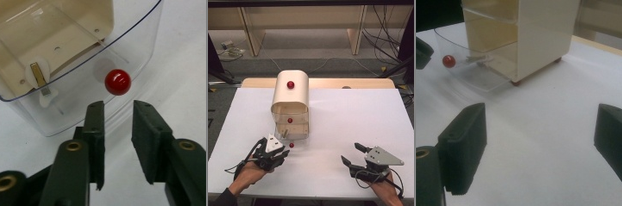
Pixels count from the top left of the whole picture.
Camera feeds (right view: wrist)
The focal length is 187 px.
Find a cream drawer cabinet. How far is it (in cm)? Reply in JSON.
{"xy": [535, 34], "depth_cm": 27.4}
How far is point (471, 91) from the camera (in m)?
0.292
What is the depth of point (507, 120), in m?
0.248
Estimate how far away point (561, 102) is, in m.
0.283
